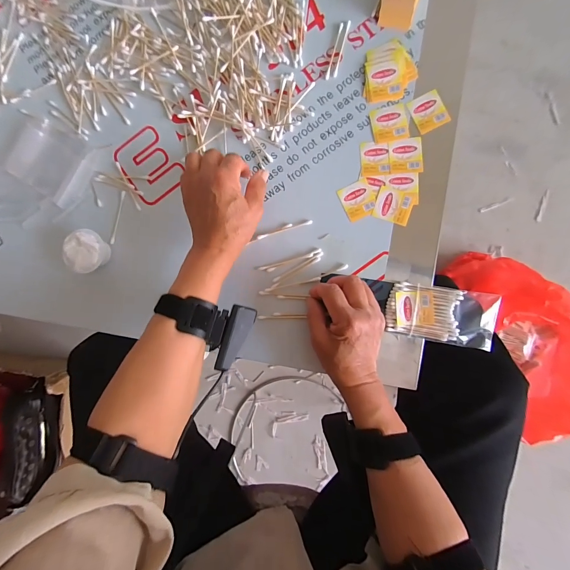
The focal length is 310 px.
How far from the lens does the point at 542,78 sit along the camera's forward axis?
0.786m

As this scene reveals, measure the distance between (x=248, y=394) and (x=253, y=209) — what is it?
0.647 metres

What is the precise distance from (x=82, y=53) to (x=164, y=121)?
5.82 inches

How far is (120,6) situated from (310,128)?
0.299 m

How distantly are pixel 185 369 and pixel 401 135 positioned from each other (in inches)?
14.21

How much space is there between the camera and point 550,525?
82.3 cm

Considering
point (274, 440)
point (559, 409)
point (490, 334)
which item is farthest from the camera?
point (274, 440)

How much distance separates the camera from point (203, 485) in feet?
1.246

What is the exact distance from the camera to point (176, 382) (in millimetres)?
273

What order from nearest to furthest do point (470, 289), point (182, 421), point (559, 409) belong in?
point (182, 421) < point (559, 409) < point (470, 289)

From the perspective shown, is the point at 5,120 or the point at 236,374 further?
the point at 236,374

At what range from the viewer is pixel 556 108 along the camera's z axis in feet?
2.473

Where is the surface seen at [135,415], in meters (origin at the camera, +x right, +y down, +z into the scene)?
(-0.120, 0.104, 0.246)

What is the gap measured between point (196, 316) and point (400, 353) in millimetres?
245

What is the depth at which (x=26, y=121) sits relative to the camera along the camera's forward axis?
402 millimetres

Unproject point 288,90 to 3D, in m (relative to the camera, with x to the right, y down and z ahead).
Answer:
(0.003, -0.244, 0.377)

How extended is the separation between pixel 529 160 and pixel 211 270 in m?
0.899

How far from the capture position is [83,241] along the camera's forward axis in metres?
0.367

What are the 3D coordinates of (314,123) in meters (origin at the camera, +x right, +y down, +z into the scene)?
(0.036, -0.205, 0.381)

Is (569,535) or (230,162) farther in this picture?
(569,535)

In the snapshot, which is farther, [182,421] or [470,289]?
[470,289]

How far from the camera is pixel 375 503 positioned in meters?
0.309

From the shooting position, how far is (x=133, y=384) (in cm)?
25.3
